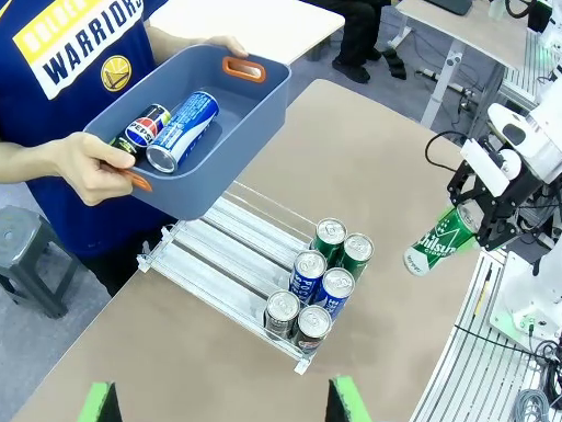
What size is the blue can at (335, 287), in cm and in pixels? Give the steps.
Actual size ≈ 7.2 cm
Opposite edges: (324, 307), (346, 269)
Size in the image = √((346 − 324)² + (307 − 269)²) = 44 px
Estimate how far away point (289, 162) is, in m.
0.887
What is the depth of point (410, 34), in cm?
270.2
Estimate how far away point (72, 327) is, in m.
1.652
